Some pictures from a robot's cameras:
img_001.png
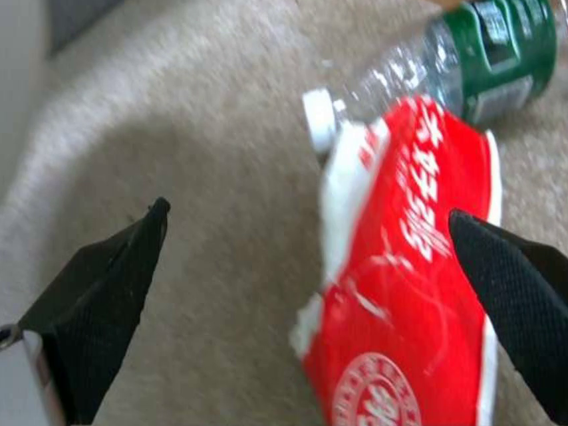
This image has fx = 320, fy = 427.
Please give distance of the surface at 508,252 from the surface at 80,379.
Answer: It comes to 11.1 centimetres.
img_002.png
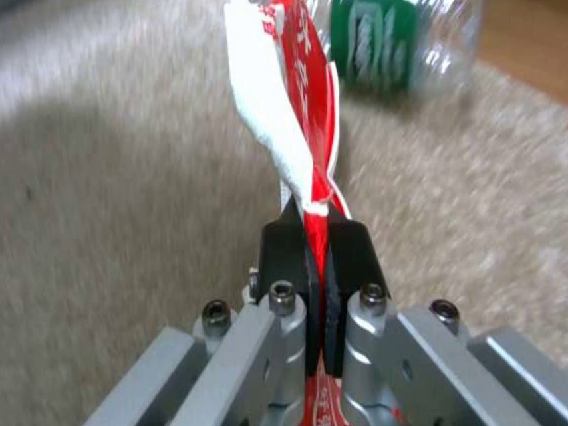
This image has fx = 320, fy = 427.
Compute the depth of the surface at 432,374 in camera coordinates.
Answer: That's 6.7 centimetres.
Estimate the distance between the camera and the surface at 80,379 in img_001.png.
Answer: Looks like 7.2 centimetres.
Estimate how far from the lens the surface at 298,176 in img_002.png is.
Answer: About 11.5 centimetres from the camera.
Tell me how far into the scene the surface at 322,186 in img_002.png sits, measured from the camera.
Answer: 11.6 centimetres from the camera.
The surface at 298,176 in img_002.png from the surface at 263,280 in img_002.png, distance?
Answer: Somewhere around 3.2 centimetres.
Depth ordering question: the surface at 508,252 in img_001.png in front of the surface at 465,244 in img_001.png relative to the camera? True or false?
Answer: true
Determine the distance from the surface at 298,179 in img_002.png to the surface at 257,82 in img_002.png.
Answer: 2.8 centimetres or so.
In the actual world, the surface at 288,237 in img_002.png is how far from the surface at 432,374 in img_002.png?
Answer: It comes to 5.6 centimetres.
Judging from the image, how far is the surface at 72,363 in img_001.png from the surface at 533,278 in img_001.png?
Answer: About 11.0 centimetres, straight-line.
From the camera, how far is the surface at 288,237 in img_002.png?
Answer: Estimated at 11.1 centimetres.
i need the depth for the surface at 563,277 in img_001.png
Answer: Roughly 7.9 centimetres.
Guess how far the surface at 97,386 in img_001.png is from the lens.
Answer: Maybe 7.9 centimetres.
